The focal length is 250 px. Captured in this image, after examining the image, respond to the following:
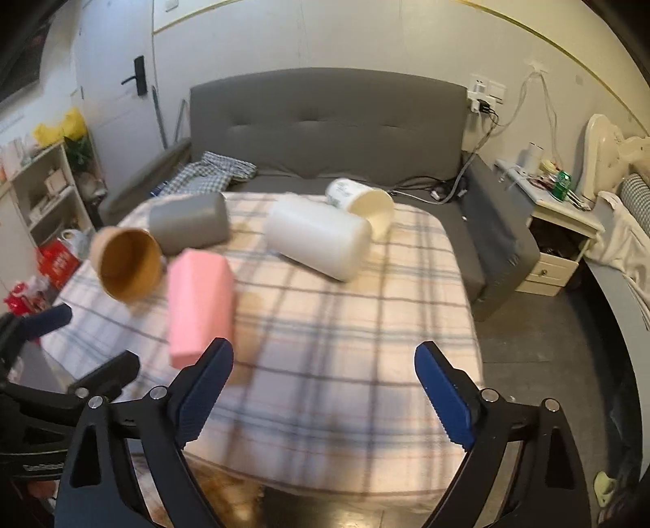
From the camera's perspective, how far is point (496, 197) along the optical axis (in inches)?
23.19

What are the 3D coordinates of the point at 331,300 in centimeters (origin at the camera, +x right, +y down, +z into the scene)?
(0.7, 2.8, 25.3)

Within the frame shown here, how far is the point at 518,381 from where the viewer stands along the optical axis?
0.620 metres

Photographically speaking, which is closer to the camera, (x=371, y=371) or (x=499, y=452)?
(x=499, y=452)

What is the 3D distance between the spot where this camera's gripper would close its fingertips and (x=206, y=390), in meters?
0.068

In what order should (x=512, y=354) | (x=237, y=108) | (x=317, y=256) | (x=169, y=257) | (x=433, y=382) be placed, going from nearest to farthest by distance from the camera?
(x=433, y=382) < (x=317, y=256) < (x=169, y=257) < (x=512, y=354) < (x=237, y=108)

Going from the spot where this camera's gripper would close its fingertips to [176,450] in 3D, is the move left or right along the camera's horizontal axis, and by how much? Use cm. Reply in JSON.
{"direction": "left", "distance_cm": 4.1}

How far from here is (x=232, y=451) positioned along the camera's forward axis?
14.3 cm

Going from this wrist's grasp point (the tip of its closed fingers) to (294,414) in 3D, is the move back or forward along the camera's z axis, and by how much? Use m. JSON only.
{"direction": "forward", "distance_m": 0.040}

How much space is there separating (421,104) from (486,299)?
694 millimetres

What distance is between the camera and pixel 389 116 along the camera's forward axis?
0.754 m

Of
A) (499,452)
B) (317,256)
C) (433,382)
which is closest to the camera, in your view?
(499,452)

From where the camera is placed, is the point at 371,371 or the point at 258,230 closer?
the point at 371,371

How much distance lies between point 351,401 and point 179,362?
136 millimetres

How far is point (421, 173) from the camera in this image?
846 mm

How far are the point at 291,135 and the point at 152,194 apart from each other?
0.610 m

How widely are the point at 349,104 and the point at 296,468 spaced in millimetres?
976

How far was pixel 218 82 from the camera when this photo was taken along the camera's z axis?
75.9 cm

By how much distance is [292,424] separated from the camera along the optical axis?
6.42 inches

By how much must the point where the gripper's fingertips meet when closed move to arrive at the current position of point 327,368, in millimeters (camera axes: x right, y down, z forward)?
(1, 44, 70)

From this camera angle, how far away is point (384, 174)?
2.889 ft

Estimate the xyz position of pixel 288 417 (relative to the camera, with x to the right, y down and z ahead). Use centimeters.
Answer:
(-2.8, 11.0, 16.7)

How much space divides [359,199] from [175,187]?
0.822m

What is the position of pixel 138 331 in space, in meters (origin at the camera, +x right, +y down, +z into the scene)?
(-0.203, 0.064, 0.212)

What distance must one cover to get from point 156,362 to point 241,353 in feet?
0.295

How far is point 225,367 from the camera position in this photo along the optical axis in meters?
0.102

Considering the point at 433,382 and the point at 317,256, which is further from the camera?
the point at 317,256
